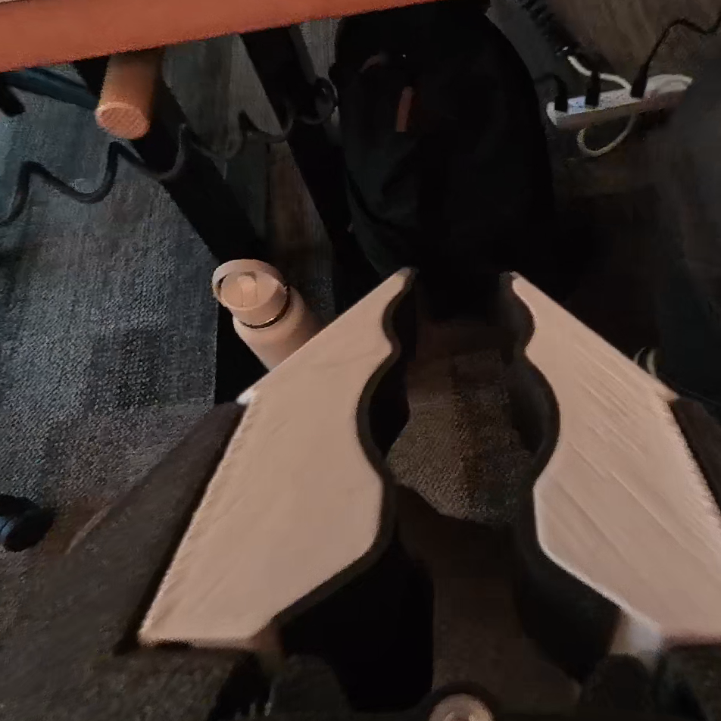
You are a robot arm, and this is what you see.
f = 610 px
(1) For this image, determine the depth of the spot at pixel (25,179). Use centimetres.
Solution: 119.4 centimetres
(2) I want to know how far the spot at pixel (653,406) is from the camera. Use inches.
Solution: 3.4 inches
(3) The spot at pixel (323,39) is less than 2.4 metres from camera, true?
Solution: Yes
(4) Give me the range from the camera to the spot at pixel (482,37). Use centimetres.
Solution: 62.5 centimetres
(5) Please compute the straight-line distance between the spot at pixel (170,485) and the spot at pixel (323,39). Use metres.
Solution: 1.446 metres
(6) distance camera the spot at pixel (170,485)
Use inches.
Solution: 3.4 inches
